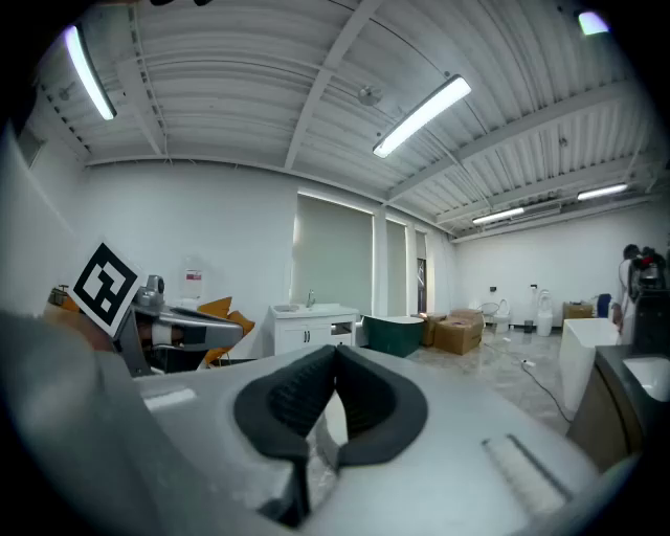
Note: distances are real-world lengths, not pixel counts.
- straight-line distance point (x=206, y=241) to point (x=265, y=156): 1.32 m
- lens-to-point (x=482, y=285) distance: 3.26 m
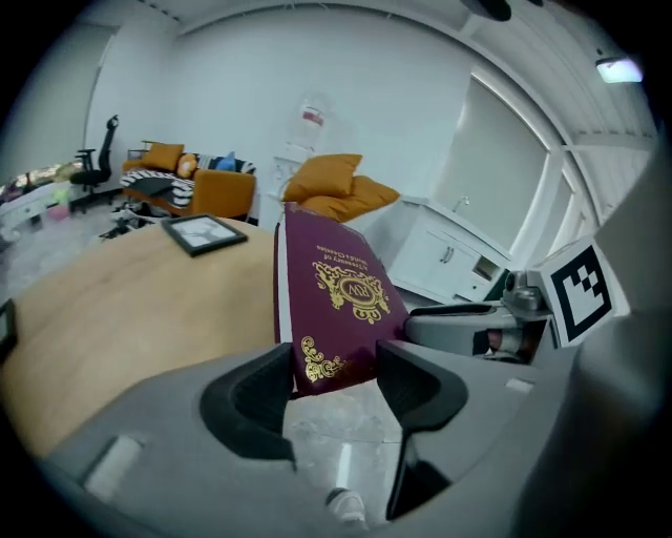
- straight-line distance point (x=273, y=147) to point (x=358, y=146): 0.76 m
- lens-to-point (x=248, y=297) distance: 0.23 m
